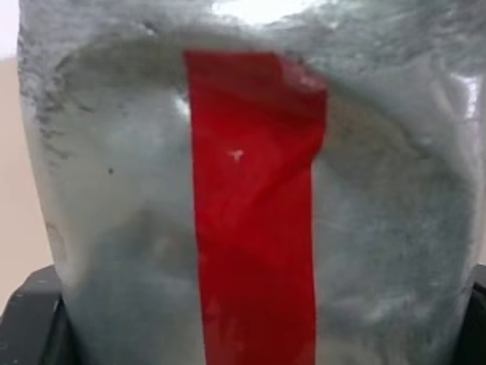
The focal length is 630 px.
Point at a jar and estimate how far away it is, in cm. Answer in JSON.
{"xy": [252, 254], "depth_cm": 6.1}
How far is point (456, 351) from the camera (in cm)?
7.9
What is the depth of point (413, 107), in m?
0.06
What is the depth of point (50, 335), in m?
0.07
